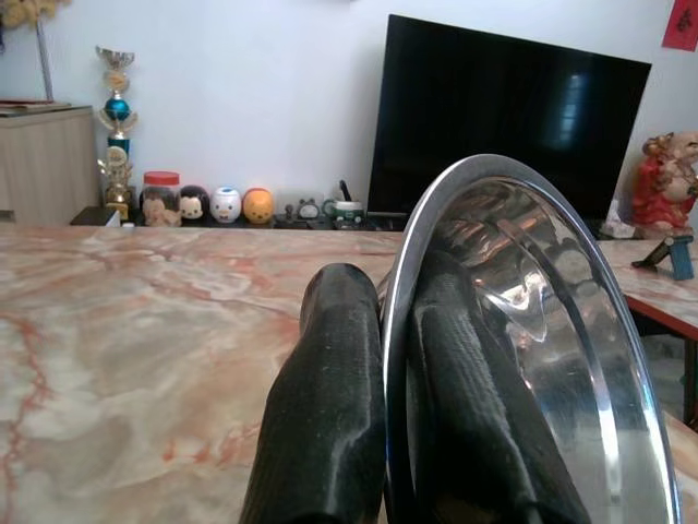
Question: How much farther into the scene does the spot at 212,326 lie than the spot at 441,211?
Answer: 39.5 centimeters

Question: distance from the spot at 592,414 to the spot at 613,325?
Answer: 3.8 centimeters

Question: the spot at 71,509 further from lens than the spot at 613,325
Answer: Yes

Question: Please tell me the depth of the spot at 31,355 as seen from the camera.
Answer: 40.9 centimeters

Question: Based on this photo, what's the distance between the spot at 212,326 and the spot at 69,463?
Answer: 20.9 centimeters

